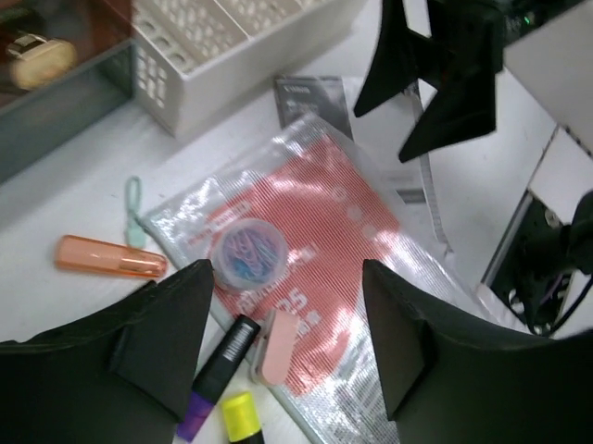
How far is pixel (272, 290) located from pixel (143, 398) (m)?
It's about 0.265 meters.

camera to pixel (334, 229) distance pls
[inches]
I'd say 15.0 inches.

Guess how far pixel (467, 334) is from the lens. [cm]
That's 7.0 centimeters.

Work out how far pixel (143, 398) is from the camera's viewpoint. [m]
It's roughly 0.084 meters from the lens.

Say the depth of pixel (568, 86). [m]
Pixel (568, 86) sits about 0.608 meters away.

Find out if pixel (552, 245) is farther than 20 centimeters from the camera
yes

